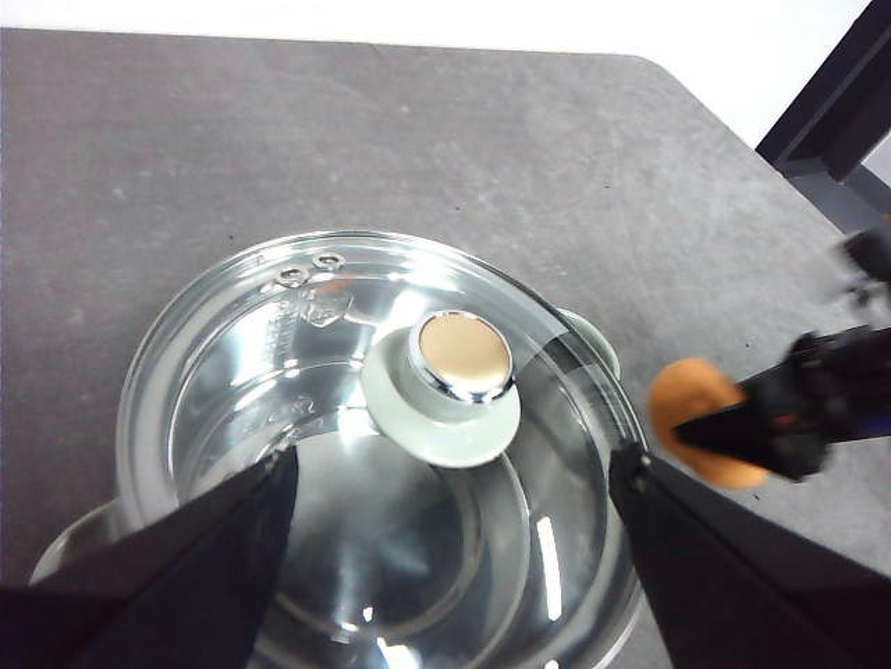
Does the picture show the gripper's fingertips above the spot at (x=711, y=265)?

no

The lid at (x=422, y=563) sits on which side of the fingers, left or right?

left

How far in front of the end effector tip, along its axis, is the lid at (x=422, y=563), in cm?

18.5

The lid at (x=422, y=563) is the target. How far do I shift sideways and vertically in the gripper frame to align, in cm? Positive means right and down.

-1.9, 18.3

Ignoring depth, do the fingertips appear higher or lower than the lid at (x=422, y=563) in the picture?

higher

